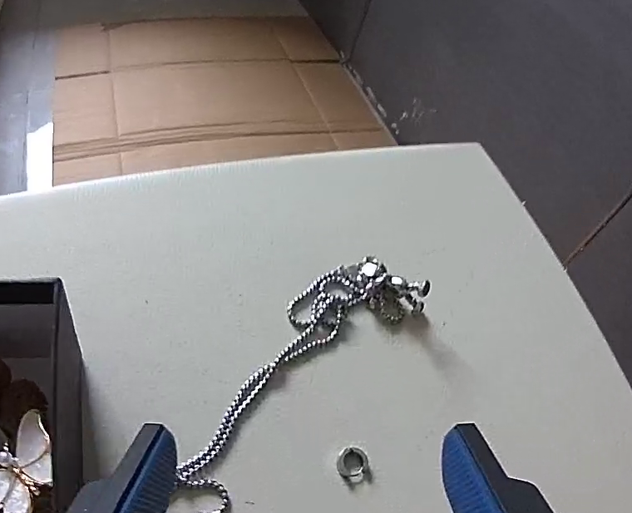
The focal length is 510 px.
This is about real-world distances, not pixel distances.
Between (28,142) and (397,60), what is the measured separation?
74.1cm

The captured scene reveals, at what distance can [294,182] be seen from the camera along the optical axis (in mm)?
286

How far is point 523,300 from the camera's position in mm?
274

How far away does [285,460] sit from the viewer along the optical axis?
7.66 inches

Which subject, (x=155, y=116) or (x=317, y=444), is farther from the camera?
(x=155, y=116)

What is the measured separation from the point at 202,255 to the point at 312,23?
123.1 cm

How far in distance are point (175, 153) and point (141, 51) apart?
36.7cm

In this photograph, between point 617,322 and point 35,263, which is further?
point 617,322

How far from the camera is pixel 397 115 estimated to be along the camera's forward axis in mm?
1031

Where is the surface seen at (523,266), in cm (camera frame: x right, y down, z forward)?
(12.4, 0.4, 28.9)

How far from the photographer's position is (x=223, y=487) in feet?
0.592

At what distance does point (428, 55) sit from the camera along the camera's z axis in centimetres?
90.3

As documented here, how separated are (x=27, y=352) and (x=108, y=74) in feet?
3.222

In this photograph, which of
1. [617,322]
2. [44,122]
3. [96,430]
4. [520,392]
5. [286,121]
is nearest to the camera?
[96,430]

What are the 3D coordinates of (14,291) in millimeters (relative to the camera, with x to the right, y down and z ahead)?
(-101, 10, 151)

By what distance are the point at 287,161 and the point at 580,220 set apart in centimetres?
53.0

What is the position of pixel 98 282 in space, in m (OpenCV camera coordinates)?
(-0.100, 0.011, 0.221)

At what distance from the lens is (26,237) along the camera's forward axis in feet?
0.736

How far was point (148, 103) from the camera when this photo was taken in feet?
3.148

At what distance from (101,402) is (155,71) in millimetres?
993

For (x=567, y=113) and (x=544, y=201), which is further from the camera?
(x=544, y=201)

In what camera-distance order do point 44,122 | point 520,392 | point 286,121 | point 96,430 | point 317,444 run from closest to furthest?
point 96,430 → point 317,444 → point 520,392 → point 44,122 → point 286,121

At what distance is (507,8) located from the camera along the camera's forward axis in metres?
0.702
